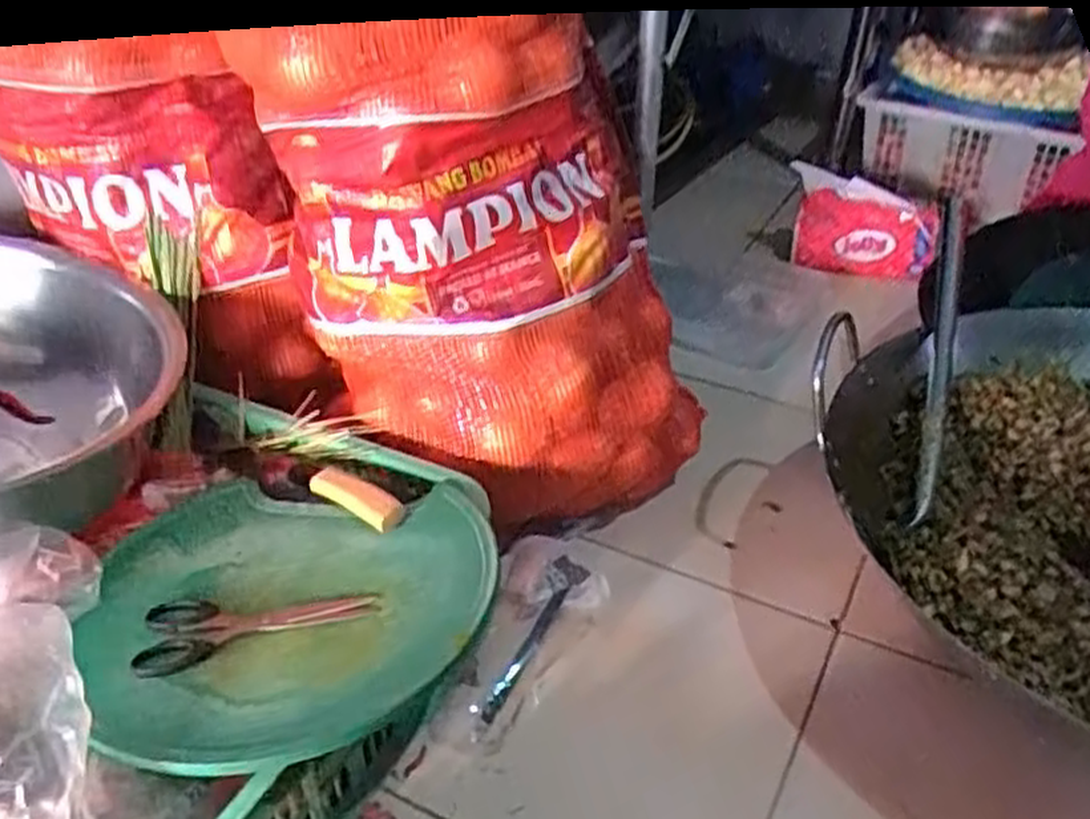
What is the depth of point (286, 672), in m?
0.617
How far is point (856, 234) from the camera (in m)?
1.179
